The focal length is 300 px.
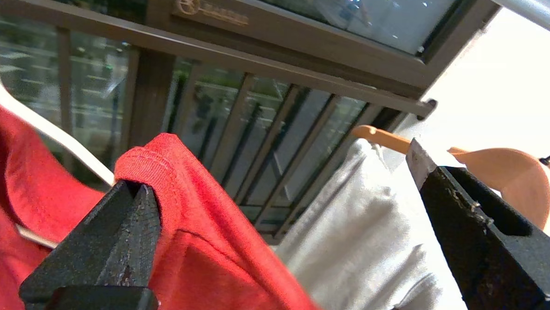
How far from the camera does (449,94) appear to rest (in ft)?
3.011

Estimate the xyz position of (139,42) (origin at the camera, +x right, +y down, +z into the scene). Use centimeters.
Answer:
(-27.3, -22.7, 59.5)

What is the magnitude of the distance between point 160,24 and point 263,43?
0.755 ft

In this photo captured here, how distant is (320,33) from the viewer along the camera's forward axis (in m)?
0.726

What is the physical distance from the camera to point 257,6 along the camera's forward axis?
64.8 centimetres

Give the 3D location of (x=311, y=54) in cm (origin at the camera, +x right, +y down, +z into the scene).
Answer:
(9.1, -25.3, 76.0)

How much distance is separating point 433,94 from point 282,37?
1.797 ft

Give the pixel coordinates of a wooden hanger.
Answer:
(505, 172)

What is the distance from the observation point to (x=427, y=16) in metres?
0.803

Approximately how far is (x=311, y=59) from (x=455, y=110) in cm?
48.1

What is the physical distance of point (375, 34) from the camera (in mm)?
800

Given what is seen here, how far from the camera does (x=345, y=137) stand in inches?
39.76

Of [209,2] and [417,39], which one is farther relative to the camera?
[417,39]

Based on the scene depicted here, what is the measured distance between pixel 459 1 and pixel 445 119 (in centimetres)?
33.0

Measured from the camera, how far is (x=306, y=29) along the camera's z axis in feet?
2.325

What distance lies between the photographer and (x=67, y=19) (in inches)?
20.96
